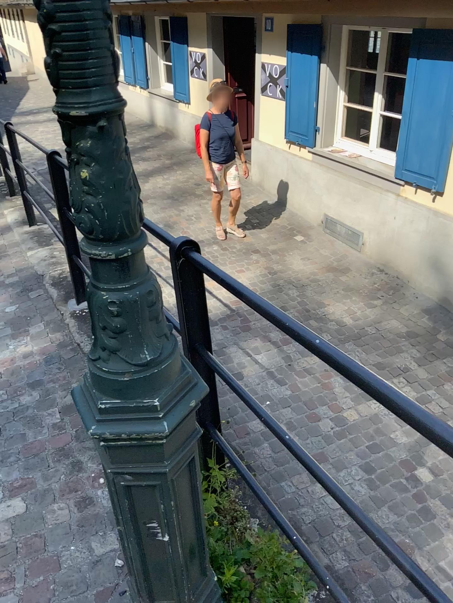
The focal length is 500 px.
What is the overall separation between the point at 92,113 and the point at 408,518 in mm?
2998

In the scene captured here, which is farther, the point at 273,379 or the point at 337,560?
the point at 273,379

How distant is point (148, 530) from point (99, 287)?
60 centimetres

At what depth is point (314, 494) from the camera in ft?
10.0

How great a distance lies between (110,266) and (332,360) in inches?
16.0

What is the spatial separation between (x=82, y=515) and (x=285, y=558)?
2.44 ft

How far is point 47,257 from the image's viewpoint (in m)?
4.14

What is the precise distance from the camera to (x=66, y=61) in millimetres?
658

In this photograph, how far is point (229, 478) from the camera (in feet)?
5.62

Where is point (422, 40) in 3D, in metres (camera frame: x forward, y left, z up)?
(4.22, -1.64, 2.19)

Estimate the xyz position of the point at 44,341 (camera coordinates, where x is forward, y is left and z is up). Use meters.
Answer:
(2.93, 1.06, -0.24)

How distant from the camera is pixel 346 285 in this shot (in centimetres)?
495

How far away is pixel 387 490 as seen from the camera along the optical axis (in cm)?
310

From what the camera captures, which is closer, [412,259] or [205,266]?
[205,266]

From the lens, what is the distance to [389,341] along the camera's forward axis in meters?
4.37

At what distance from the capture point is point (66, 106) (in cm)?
69

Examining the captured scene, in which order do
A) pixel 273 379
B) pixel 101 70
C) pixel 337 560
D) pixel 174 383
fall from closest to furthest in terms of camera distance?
pixel 101 70 → pixel 174 383 → pixel 337 560 → pixel 273 379

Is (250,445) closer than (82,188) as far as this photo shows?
No

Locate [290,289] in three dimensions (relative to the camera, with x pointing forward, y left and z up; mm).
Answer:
(4988, -624, 100)

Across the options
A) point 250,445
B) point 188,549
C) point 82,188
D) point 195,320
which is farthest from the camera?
point 250,445

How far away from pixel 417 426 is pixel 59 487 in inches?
62.2

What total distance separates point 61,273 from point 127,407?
315 centimetres

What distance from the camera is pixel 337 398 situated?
3.80m
